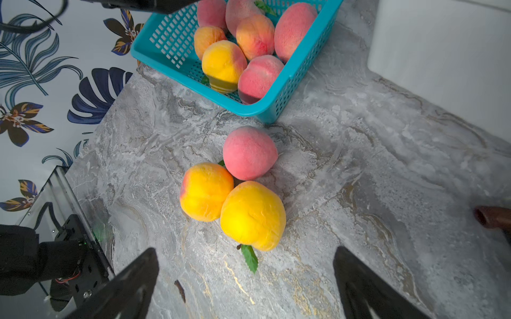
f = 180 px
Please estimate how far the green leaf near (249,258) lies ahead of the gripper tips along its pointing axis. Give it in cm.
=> Along the tool axis, the green leaf near (249,258) sits beyond the tool tip by 7.4 centimetres.
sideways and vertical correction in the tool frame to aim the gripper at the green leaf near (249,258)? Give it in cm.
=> In the end effector's frame, pointing the fingers straight at the green leaf near (249,258) calls for a shift of 0.1 centimetres to the right and 10.5 centimetres down.
